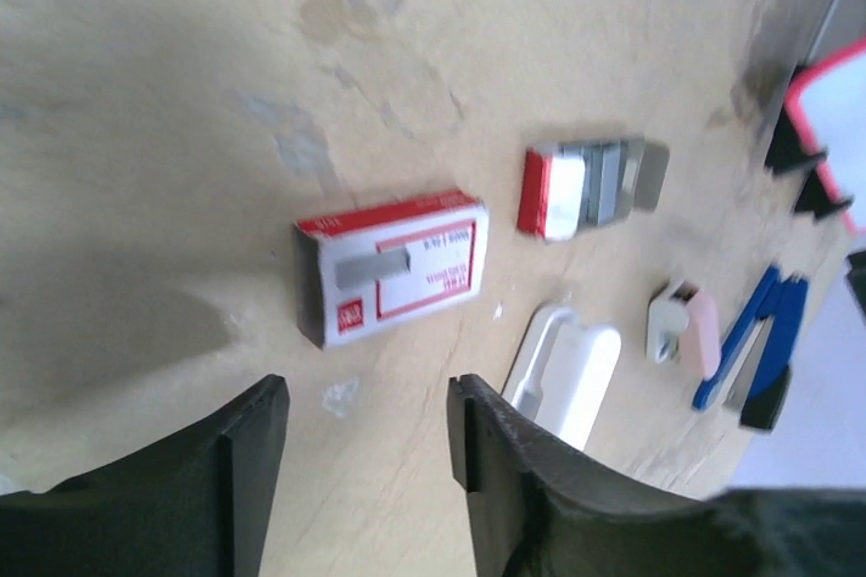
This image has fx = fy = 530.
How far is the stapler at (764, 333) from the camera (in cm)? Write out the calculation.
Physical size ≈ 13.1 cm
Edges: (734, 410), (787, 279)
Size in the image = √((787 - 734)² + (410 - 279)²) = 141 px
Distance from the camera = focal length · physical size / size in the image = 530 · 13.1 / 141 = 49.2 cm
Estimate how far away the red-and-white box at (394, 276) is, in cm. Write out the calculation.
Physical size ≈ 3.9 cm
Edges: (380, 206), (403, 320)
Size in the image = √((403 - 380)² + (320 - 206)²) = 116 px
Distance from the camera = focal length · physical size / size in the image = 530 · 3.9 / 116 = 17.8 cm
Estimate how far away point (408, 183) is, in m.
0.18
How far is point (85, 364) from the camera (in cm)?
13.4
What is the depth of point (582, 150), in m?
0.21
